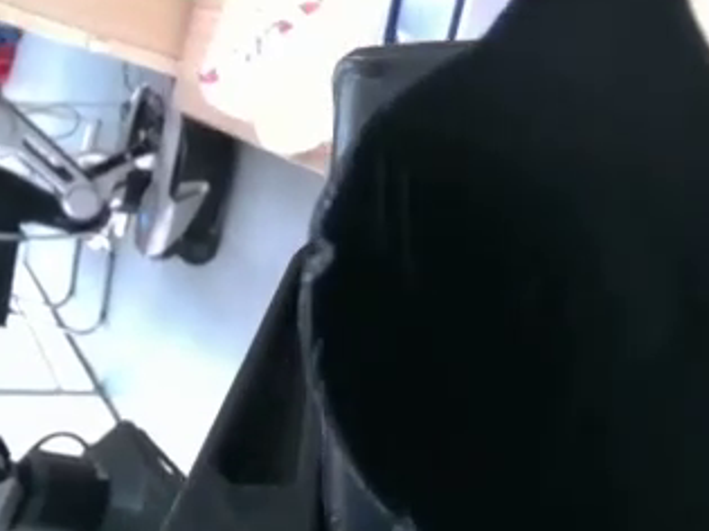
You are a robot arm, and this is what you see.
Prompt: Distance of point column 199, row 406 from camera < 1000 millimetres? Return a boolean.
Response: False

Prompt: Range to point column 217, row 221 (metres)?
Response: 2.29 metres

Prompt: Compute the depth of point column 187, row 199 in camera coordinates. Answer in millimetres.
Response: 2151 millimetres

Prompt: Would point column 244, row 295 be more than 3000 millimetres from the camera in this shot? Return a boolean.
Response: False

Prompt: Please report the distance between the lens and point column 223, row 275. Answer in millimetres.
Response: 2236 millimetres

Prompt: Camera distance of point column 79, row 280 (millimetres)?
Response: 3268 millimetres

